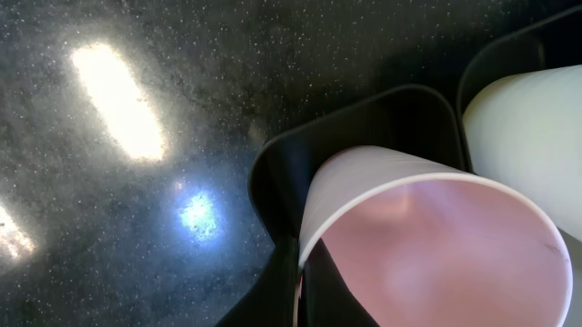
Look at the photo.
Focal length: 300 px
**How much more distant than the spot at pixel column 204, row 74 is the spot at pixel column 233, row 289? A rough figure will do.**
roughly 0.03 m

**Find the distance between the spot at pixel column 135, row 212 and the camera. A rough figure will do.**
roughly 0.17 m

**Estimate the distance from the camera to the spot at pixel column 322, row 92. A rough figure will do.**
roughly 0.17 m

